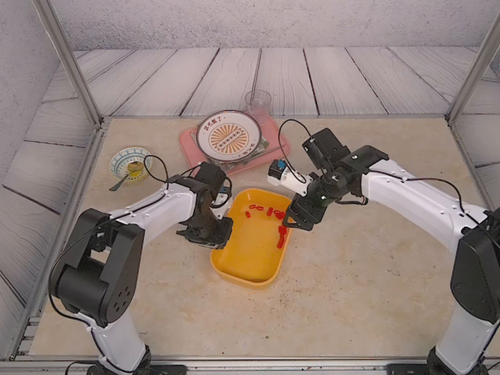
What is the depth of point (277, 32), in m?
1.045
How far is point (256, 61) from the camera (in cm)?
111.4
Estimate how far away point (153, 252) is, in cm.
94.1
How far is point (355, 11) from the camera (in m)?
1.002
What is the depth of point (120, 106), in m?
1.239
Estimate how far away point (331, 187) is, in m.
0.717
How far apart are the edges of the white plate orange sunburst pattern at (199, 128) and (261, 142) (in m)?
0.202
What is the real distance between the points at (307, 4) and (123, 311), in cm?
82.1
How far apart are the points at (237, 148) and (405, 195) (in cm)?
64.2
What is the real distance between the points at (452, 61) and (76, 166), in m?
1.183
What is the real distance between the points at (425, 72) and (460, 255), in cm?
81.4
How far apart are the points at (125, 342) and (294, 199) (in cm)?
39.3
